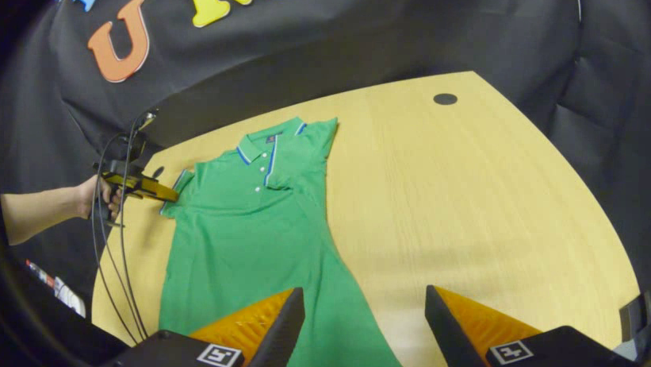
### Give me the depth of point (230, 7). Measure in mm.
~444 mm.

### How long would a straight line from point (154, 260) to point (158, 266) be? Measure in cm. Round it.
~3 cm.

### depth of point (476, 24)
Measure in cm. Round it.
~43 cm.

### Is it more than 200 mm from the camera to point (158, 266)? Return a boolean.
True

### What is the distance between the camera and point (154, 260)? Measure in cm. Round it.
~41 cm.

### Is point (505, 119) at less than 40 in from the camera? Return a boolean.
True

